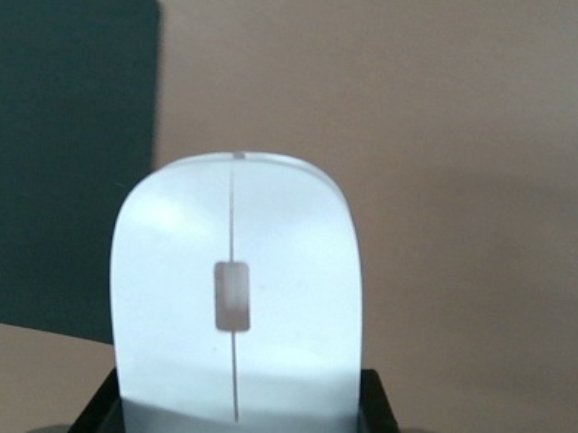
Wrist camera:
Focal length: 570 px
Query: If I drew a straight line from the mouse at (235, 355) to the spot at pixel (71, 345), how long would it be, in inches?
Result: 10.4 inches
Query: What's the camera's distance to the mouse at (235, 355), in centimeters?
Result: 13.3 centimeters
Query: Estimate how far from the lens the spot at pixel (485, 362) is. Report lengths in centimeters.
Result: 32.3 centimeters
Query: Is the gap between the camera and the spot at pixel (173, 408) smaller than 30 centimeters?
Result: yes
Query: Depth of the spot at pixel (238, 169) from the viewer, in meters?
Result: 0.125 meters
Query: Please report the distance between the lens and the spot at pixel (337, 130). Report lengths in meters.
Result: 0.305 meters
